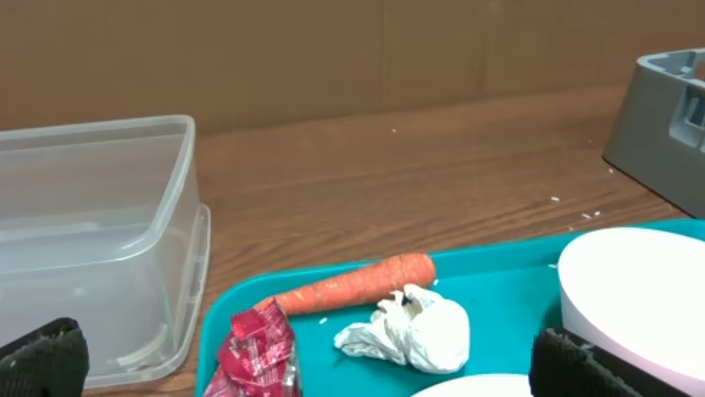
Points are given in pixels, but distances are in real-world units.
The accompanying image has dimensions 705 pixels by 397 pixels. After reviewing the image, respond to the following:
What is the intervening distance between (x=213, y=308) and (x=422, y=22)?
446 millimetres

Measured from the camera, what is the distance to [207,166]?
519 mm

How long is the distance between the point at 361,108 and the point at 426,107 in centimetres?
9.1

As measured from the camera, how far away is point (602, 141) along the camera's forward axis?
54.7 cm

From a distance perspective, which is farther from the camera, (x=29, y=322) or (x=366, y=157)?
(x=366, y=157)

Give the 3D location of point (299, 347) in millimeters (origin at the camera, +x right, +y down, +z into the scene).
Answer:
(-35, 96, 304)

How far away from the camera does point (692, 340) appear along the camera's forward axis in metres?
0.250

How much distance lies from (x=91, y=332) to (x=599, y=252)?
30.8 centimetres

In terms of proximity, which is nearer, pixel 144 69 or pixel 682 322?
pixel 682 322

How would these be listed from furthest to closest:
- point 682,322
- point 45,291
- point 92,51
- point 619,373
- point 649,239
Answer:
point 92,51, point 649,239, point 682,322, point 45,291, point 619,373

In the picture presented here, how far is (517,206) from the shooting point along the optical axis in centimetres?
44.2

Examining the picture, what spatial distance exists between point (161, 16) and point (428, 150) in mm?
345

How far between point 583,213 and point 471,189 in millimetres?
98

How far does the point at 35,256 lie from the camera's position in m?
0.382

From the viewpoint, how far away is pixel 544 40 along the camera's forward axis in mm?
643

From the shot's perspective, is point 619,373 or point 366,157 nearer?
point 619,373

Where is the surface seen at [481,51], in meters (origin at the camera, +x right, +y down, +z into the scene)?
(0.169, -0.196, 0.629)

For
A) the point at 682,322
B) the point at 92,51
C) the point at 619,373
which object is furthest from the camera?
the point at 92,51

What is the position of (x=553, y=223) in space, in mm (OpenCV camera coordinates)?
(171, 21, 419)

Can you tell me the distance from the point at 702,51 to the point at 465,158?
245 millimetres

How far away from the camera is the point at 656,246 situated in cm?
31.7

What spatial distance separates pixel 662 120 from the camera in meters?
0.439

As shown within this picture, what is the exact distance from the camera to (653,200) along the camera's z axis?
0.447m
